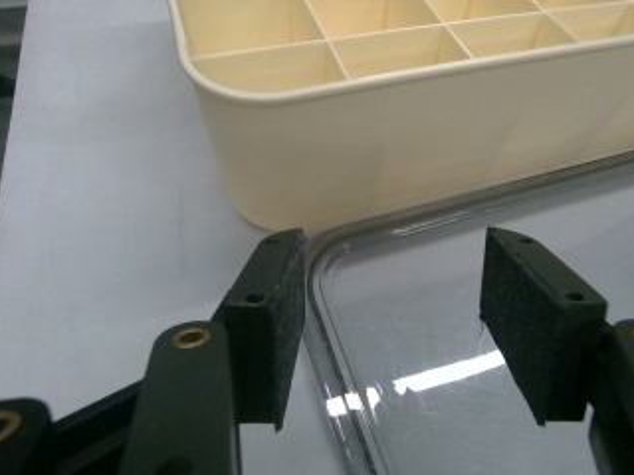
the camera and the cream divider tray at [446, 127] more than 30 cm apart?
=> No.
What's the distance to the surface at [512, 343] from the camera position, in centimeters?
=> 8.5 cm.
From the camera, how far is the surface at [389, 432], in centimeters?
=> 14.2 cm.
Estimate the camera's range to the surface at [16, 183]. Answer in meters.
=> 0.203 m.
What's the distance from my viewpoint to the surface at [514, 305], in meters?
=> 0.083 m.
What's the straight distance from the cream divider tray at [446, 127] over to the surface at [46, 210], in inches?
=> 6.7 in.
